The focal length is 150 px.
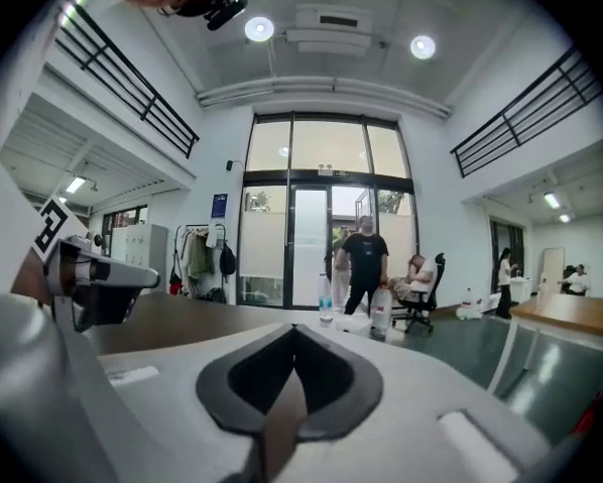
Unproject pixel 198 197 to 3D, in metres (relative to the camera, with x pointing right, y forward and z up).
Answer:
(-1.953, 2.507, 0.865)

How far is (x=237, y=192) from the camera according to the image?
2.630 m

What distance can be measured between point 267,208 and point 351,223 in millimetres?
1636

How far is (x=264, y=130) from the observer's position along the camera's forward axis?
2966 millimetres

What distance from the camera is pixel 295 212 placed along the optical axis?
9.073 ft

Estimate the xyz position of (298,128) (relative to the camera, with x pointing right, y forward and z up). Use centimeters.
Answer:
(-3.7, 294.8, 249.0)

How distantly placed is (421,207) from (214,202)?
3.875 metres

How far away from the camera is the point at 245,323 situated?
58.8 cm

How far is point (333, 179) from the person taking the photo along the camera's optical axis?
273.8cm

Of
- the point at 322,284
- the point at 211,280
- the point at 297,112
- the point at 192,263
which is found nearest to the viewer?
the point at 322,284

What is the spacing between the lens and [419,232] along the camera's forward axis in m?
2.565

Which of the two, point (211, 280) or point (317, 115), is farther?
point (317, 115)

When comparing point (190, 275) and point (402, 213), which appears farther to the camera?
point (402, 213)

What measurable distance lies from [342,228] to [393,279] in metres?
1.289

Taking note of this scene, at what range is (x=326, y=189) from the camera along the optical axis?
2.785 m

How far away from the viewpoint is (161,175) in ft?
6.134

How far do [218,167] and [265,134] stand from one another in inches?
51.14

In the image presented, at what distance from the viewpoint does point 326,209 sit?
2.758m

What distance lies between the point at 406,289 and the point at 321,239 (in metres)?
1.600

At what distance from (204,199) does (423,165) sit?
4.315 meters

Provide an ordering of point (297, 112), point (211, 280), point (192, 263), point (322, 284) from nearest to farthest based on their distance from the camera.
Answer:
point (322, 284)
point (192, 263)
point (211, 280)
point (297, 112)

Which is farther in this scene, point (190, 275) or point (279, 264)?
point (279, 264)

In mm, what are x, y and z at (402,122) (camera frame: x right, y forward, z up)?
(2370, 2698, 2785)
